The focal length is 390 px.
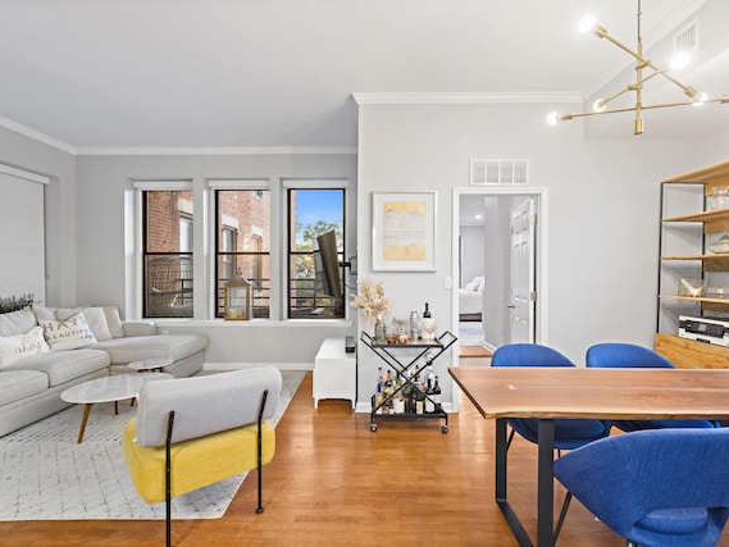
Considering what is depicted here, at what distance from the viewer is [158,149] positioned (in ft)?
16.9

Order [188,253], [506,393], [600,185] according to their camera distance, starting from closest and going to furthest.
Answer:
1. [506,393]
2. [600,185]
3. [188,253]

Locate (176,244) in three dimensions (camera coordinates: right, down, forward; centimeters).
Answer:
(-267, -42, 550)

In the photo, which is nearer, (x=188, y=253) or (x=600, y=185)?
(x=600, y=185)

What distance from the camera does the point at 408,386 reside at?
3.38m

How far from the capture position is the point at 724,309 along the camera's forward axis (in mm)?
3321

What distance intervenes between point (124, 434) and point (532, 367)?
2393 mm

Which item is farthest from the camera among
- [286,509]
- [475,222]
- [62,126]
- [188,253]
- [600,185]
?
[475,222]

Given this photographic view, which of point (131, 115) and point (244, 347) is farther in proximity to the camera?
point (244, 347)

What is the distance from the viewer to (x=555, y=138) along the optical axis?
362 cm

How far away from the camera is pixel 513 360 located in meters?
2.46

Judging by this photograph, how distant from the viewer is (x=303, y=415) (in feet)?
11.9

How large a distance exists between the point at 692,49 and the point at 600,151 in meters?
1.26

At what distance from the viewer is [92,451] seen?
113 inches

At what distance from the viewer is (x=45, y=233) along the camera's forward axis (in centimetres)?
496

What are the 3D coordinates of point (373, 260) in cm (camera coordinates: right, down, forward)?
(8, -12, 362)

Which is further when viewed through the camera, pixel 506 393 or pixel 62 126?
pixel 62 126

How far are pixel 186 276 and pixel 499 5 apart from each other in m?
4.84

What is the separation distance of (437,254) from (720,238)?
224 centimetres

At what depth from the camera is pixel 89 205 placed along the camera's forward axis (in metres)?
5.21

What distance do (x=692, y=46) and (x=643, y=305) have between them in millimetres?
2198

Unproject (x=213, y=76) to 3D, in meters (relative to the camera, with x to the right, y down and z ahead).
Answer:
(-1.28, -1.67, 3.28)

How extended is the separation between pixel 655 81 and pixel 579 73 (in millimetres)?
598
